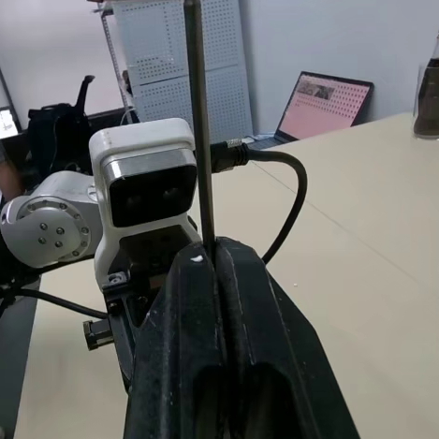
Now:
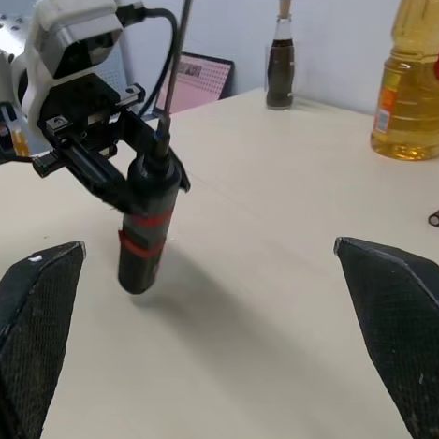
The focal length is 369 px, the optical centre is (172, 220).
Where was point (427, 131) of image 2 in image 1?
out of view
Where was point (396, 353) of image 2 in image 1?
on the gripper
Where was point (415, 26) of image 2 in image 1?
out of view
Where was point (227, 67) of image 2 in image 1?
[365, 89]
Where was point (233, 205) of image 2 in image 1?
[369, 255]
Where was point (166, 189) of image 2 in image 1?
moved
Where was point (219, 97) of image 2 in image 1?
[353, 123]
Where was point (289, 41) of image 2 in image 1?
out of view
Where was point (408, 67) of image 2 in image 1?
out of view
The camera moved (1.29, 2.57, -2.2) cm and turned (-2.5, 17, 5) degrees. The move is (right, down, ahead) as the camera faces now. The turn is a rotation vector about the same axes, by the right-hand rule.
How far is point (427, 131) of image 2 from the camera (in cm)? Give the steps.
In image 1: out of view, so can't triangulate
Depth ≈ 50.7 cm
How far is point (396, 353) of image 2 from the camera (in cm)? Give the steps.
In image 1: it moves with the camera, so can't triangulate
Depth ≈ 7.5 cm
